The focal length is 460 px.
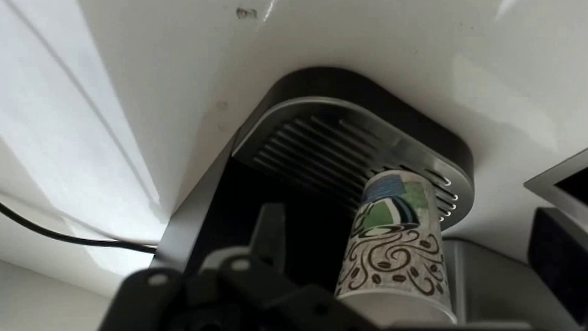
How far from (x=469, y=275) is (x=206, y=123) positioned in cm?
30.6

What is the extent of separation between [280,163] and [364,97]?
0.094m

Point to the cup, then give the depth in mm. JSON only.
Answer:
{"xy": [396, 258], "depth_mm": 299}

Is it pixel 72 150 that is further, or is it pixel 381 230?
pixel 72 150

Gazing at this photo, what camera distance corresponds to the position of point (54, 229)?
0.678 metres

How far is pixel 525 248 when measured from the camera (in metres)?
0.476

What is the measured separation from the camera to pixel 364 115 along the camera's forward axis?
328 millimetres

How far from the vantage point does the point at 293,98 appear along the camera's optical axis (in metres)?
0.334

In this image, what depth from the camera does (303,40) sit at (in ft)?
1.105

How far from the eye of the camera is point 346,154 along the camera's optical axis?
0.361 metres

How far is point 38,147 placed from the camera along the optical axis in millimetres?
518

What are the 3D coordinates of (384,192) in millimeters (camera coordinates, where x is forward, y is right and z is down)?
(351, 71, 21)

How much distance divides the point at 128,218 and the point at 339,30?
0.406m

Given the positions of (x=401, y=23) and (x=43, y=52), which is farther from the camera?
(x=43, y=52)

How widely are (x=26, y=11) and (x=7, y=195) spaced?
0.344m

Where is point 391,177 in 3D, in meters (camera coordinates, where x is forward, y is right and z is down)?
(0.358, 0.077, 0.009)

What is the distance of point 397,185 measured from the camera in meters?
0.350

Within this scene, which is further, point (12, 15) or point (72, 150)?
point (72, 150)
